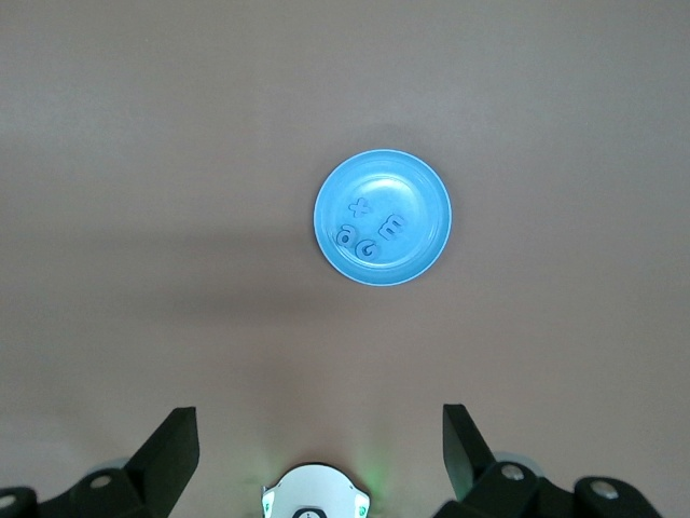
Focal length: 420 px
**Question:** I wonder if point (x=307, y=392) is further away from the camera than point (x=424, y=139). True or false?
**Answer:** true

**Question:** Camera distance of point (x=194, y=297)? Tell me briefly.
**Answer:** About 26.0in.

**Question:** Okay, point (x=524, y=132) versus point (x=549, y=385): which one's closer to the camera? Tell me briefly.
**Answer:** That would be point (x=524, y=132).

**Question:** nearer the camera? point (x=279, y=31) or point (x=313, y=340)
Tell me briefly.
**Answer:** point (x=279, y=31)

